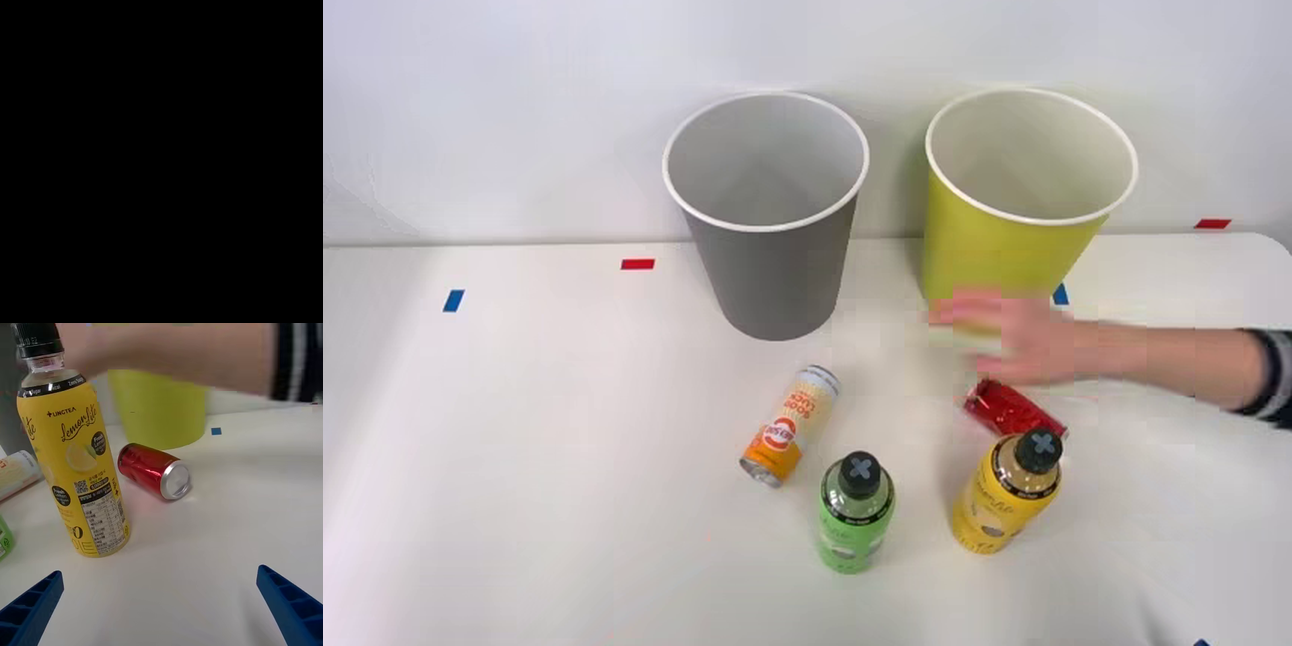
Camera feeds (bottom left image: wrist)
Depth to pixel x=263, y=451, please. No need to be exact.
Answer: Relative to the camera, pixel x=263, y=451 sits at a depth of 43 centimeters.
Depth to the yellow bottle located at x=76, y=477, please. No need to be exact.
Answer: Relative to the camera, the yellow bottle located at x=76, y=477 sits at a depth of 22 centimeters.
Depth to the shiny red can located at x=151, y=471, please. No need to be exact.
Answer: Relative to the camera, the shiny red can located at x=151, y=471 sits at a depth of 33 centimeters.
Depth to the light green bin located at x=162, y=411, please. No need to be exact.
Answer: Relative to the camera, the light green bin located at x=162, y=411 sits at a depth of 44 centimeters.
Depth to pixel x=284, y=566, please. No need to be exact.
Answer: Relative to the camera, pixel x=284, y=566 sits at a depth of 23 centimeters.
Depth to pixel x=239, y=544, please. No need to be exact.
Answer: Relative to the camera, pixel x=239, y=544 sits at a depth of 26 centimeters.
